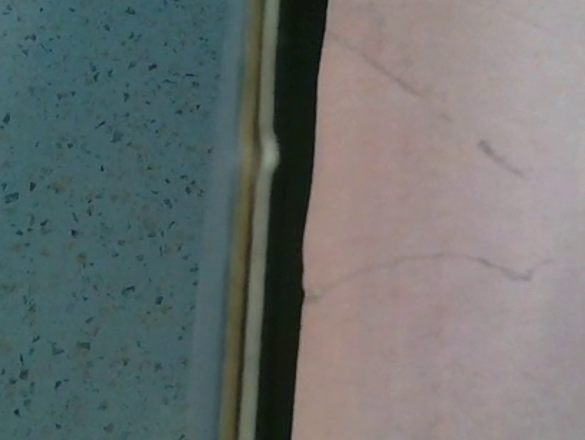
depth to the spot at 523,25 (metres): 0.066
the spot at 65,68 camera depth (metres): 0.206
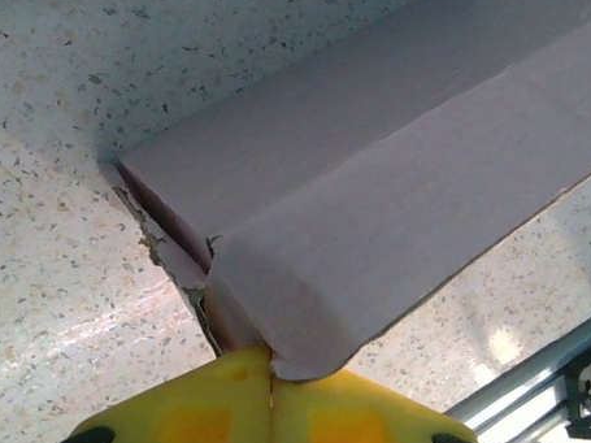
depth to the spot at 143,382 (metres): 0.233
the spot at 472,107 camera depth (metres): 0.103
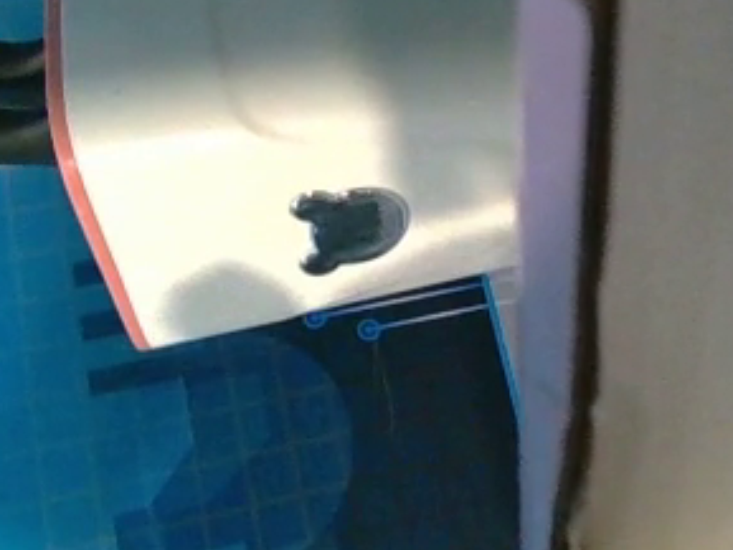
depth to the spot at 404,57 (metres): 0.330
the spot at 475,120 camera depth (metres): 0.335
